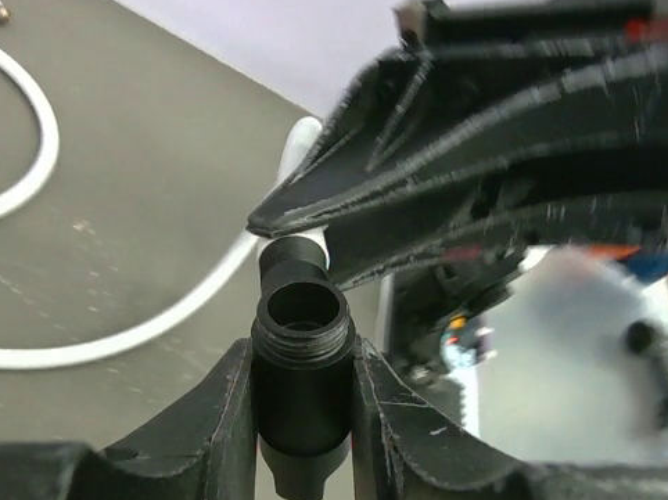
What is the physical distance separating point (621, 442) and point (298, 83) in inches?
24.65

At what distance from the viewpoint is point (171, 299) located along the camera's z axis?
1.553 ft

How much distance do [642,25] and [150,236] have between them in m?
0.429

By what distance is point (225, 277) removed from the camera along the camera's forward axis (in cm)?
51.0

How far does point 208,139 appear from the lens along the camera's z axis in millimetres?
610

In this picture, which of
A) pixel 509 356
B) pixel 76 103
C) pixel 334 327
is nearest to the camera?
pixel 334 327

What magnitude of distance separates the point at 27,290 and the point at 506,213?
0.381 meters

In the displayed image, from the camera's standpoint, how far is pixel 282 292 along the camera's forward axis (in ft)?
0.407

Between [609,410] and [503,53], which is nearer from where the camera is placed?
[503,53]

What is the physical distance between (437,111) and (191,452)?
140mm

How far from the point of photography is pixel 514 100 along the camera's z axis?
152 mm

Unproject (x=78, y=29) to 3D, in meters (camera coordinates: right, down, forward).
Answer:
(-0.285, -0.245, 0.597)

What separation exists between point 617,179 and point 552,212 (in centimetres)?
2.0

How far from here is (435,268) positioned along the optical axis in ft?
1.840

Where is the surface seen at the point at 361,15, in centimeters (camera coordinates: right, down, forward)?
(3.2, -28.6, 68.2)

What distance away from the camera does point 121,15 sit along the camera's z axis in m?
0.649

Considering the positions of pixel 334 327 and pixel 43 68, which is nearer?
pixel 334 327

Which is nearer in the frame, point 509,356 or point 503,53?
point 503,53

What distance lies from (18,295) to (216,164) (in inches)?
10.19

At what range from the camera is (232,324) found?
1.614 feet

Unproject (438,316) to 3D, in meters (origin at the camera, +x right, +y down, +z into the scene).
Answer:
(0.111, 0.072, 0.585)

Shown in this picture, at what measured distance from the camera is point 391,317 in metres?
0.596

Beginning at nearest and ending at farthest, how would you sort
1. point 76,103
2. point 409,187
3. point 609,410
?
point 409,187 → point 76,103 → point 609,410
